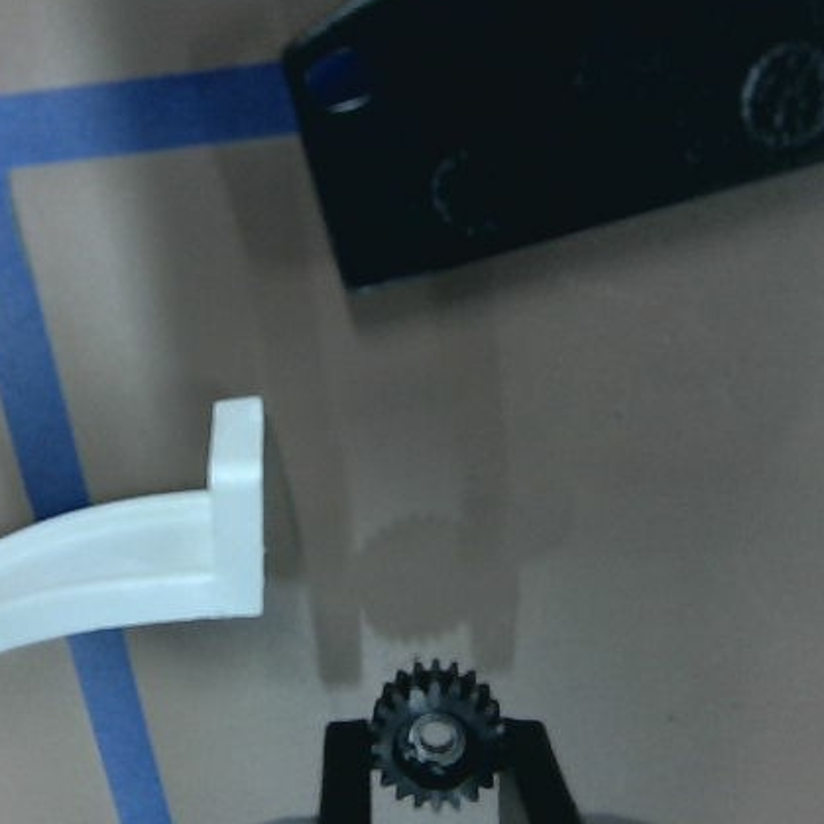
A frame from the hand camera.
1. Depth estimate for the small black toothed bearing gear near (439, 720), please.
Roughly 15.0 cm.
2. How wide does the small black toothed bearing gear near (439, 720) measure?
Roughly 2.2 cm.
